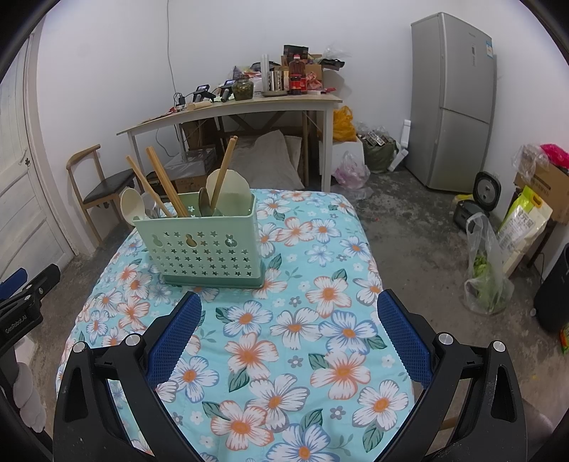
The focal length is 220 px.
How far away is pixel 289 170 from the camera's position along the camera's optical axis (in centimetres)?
150.0

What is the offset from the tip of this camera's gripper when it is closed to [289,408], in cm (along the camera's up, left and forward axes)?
(-16.0, 0.2, 6.0)

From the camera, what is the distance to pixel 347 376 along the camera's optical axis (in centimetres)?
21.5

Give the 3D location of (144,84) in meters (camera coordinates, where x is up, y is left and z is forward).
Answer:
(1.439, 1.403, 1.372)

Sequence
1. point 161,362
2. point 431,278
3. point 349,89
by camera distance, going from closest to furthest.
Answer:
point 161,362
point 431,278
point 349,89

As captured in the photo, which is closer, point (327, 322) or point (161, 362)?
point (161, 362)

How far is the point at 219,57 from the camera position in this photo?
1.582 metres

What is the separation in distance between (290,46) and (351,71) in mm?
686

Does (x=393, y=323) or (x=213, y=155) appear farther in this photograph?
(x=213, y=155)

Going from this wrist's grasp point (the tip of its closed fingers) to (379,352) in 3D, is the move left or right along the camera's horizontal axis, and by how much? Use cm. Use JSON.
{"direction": "right", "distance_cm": 11.3}

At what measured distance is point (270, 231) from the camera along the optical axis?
0.417 meters

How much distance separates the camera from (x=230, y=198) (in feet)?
0.917

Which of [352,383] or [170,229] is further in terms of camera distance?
[170,229]

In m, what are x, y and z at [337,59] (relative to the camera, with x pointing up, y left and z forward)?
(1.516, -0.407, 1.421)

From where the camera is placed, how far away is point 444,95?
42.86 inches

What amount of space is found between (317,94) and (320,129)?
0.569 metres

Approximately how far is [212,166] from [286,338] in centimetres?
129.9

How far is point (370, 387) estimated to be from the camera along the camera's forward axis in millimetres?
200

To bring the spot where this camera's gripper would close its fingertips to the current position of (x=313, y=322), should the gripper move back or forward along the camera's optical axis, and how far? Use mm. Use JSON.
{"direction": "forward", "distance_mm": 149}

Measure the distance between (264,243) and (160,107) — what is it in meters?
2.293

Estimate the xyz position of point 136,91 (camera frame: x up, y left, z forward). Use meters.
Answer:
(1.312, 1.414, 1.301)

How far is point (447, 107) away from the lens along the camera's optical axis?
1139 millimetres

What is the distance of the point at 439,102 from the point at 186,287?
6.358ft

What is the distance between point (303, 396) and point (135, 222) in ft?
1.033

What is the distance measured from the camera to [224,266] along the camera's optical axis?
31.7cm

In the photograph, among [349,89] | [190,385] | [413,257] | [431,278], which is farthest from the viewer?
[349,89]

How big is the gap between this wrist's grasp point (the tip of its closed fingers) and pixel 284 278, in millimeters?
218
